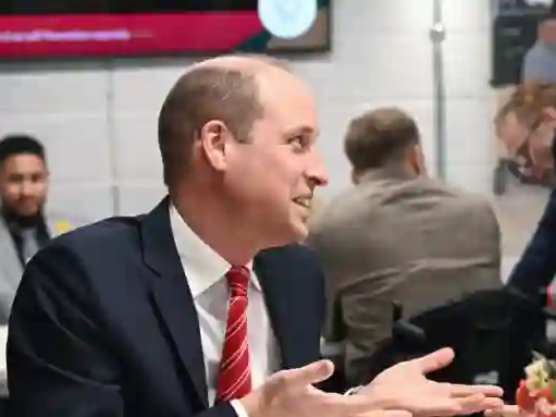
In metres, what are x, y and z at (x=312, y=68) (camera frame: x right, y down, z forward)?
(0.13, -0.53, 4.88)

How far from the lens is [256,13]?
15.7ft

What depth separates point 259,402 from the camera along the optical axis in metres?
1.54

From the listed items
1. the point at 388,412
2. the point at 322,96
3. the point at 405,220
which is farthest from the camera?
the point at 322,96

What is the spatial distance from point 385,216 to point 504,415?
2442mm

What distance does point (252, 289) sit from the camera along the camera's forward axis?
1.90 m

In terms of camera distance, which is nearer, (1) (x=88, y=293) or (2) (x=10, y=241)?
(1) (x=88, y=293)

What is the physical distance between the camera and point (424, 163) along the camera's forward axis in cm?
474

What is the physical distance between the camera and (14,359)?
1.72 meters

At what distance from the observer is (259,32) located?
189 inches

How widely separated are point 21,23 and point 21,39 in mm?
58

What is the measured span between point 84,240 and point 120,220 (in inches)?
4.6

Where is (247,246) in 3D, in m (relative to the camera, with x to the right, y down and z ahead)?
(-0.04, 0.05, 1.81)

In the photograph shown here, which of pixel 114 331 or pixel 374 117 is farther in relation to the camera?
pixel 374 117

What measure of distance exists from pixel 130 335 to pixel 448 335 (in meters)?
2.20

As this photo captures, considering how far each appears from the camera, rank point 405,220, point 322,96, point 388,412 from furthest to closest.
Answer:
point 322,96
point 405,220
point 388,412

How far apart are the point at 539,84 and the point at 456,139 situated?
375 mm

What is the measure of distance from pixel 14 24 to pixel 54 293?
3.06 metres

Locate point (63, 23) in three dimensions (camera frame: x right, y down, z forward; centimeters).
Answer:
(-77, -67, 466)

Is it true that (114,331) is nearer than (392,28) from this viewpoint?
Yes

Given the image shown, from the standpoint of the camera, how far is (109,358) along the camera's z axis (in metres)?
1.69

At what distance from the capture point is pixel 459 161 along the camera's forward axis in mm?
5067

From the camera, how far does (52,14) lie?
4.65 meters
